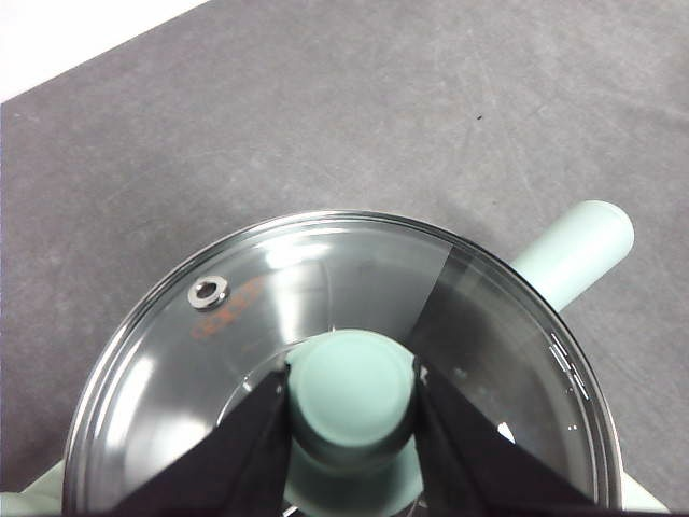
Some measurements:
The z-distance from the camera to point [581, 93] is 43.7 cm.
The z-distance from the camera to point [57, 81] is 42.1 cm.
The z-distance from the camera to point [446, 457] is 8.8 cm.
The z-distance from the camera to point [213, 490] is 7.2 cm.
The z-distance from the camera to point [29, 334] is 30.7 cm.
